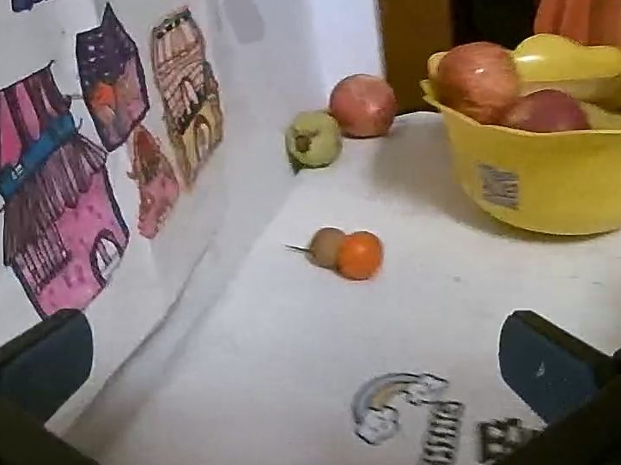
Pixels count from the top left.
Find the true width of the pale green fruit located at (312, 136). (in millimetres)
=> About 51mm
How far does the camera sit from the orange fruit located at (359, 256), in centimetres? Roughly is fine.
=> About 41cm
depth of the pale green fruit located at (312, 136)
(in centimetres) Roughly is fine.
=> About 57cm
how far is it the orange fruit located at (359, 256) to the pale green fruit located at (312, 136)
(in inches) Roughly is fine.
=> About 7in
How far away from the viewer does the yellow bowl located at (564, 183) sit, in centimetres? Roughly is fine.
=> About 37cm
